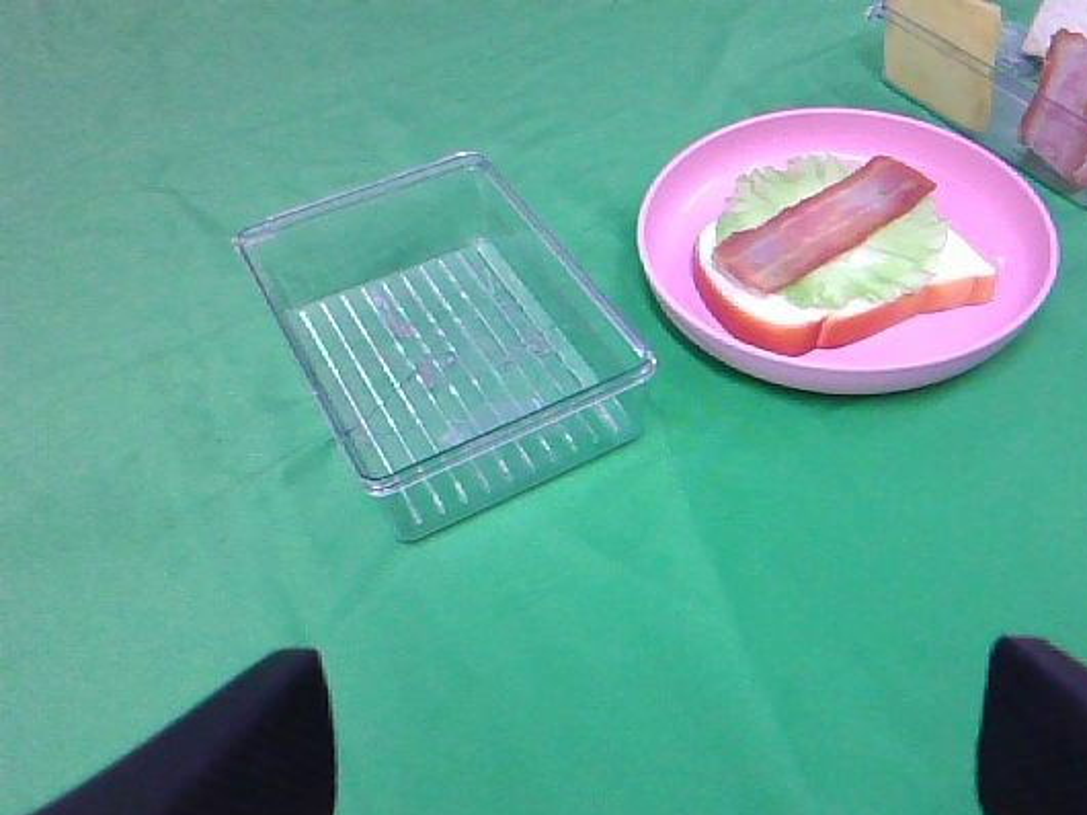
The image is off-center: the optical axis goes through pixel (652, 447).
- position of the sandwich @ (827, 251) wrt camera, x forward, y left, z up, units inches?
= (19.9, -3.4, 3.9)
- Write the position of the lettuce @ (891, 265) relative to the camera as x, y, z, in inches, using the axes x forward, y left, z up.
= (19.8, -4.7, 3.5)
